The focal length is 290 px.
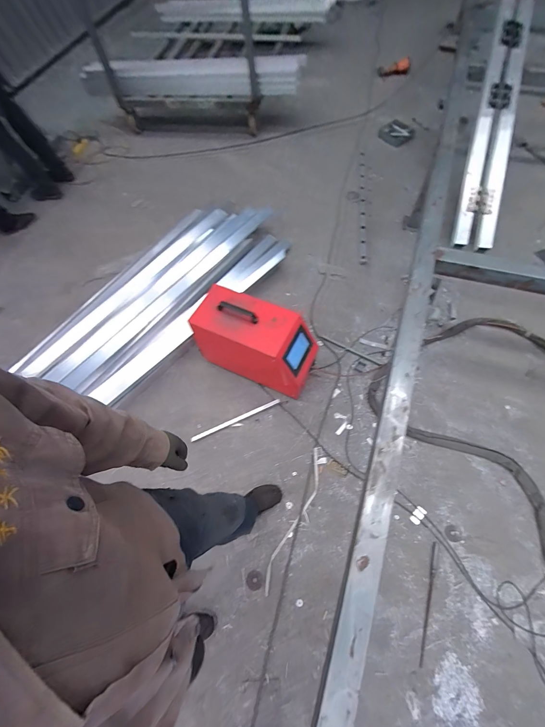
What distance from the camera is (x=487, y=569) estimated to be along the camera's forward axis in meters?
1.100

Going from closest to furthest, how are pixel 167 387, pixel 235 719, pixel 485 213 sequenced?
pixel 235 719 < pixel 167 387 < pixel 485 213

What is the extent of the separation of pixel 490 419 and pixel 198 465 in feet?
4.759

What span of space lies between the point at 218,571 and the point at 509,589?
117.5 cm

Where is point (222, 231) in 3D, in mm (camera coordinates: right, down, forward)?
(-313, -819, 1917)

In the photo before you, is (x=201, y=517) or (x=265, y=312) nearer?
(x=201, y=517)

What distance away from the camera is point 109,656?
0.661ft

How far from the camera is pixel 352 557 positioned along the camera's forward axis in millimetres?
746

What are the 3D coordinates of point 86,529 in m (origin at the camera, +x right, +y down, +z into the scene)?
(-0.145, 0.131, 0.221)

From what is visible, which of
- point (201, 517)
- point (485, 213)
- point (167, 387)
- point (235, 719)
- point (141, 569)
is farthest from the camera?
point (485, 213)

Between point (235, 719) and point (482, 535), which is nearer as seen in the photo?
point (235, 719)

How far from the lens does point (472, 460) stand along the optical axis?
1.306 meters

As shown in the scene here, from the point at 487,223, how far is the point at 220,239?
1717 millimetres

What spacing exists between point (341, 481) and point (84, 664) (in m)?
1.245

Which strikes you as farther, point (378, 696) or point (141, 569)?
point (378, 696)

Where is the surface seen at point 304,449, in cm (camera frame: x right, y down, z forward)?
(15.8, 42.4, 137.0)

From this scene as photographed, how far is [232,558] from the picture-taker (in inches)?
45.95

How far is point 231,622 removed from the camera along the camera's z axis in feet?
3.498

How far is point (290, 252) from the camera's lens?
199.2cm

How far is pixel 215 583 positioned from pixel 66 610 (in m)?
1.202

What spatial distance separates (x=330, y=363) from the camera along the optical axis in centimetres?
159.4

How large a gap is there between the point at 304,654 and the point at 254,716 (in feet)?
0.830

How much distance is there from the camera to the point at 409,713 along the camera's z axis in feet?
2.988
